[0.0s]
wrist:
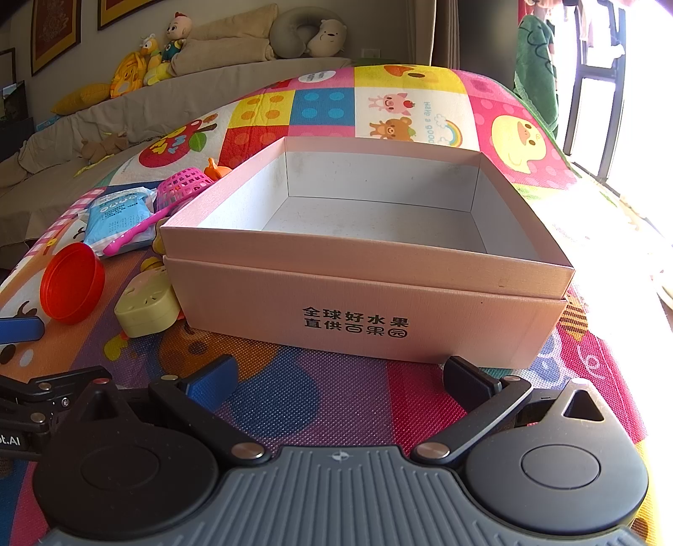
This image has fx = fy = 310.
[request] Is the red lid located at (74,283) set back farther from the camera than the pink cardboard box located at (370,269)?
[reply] Yes.
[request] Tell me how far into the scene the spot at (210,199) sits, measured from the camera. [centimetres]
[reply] About 16.6 cm.
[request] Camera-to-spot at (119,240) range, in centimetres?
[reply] About 19.3 cm.
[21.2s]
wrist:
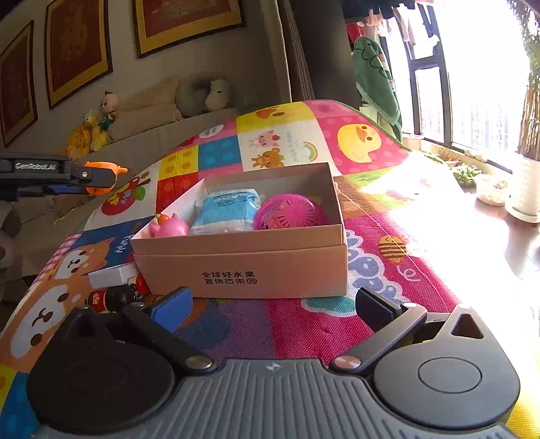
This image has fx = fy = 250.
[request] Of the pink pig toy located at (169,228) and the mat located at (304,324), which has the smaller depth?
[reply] The mat.
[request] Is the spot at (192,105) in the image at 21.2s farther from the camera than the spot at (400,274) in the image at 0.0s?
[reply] Yes.
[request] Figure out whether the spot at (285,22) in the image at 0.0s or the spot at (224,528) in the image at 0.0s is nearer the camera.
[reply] The spot at (224,528) in the image at 0.0s.
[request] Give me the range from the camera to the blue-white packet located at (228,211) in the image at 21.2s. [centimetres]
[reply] About 27.3 cm.
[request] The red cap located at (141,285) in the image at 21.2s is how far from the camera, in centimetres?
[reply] About 23.7 cm.
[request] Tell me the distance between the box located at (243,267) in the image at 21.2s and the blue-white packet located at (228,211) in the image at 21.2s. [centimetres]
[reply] About 8.8 cm.
